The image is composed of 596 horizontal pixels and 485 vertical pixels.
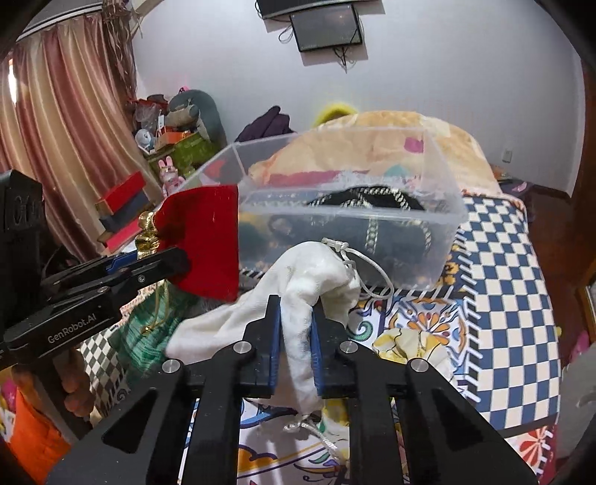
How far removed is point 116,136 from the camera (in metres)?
1.23

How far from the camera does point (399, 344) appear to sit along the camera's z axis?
0.12 m

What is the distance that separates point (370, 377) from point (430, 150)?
204mm

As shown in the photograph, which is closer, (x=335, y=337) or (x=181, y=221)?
(x=335, y=337)

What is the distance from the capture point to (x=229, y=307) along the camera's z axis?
0.441ft

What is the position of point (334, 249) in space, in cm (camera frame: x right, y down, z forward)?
(2.6, 0.1, 13.8)

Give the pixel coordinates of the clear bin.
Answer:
(440, 224)

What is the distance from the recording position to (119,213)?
34.91 inches

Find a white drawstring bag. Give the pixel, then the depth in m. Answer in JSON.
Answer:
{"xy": [317, 276], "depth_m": 0.114}

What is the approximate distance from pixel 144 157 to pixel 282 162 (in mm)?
1741

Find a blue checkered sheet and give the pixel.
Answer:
[514,299]

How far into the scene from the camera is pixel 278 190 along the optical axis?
309 mm

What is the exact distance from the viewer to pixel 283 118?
2.943ft

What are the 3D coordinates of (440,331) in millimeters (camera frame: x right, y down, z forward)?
(101, 57, 125)

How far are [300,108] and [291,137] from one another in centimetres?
138.2

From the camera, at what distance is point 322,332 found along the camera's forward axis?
0.09m

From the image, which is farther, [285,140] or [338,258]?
[285,140]

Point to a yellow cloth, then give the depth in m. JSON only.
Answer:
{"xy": [406, 343], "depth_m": 0.114}

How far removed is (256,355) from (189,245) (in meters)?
0.10

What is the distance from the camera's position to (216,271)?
0.15 m

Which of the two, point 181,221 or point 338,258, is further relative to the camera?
point 181,221
